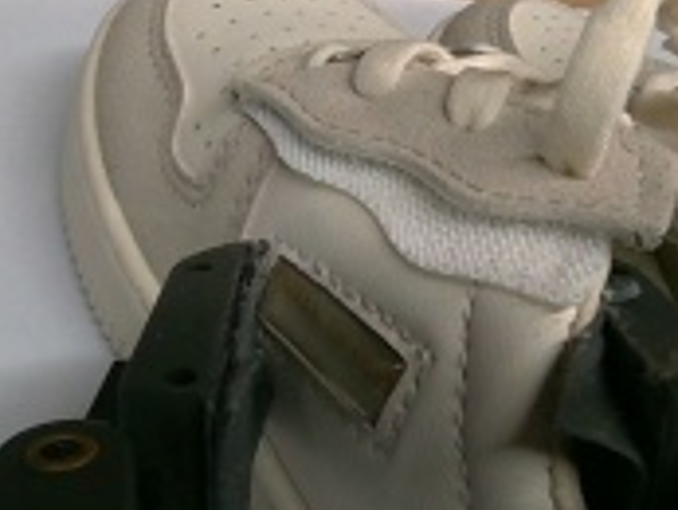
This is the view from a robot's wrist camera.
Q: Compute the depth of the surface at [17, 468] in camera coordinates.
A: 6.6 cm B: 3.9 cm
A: A
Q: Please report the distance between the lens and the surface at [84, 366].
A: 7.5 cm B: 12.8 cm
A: B
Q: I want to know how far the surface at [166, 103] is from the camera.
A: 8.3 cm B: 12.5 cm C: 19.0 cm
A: B
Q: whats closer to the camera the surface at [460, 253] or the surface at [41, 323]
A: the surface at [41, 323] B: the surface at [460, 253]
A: B
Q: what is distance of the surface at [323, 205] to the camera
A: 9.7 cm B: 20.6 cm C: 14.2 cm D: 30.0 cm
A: A
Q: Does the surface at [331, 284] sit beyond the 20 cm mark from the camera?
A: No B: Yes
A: A
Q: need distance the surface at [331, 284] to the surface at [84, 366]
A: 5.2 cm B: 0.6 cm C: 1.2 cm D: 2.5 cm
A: A
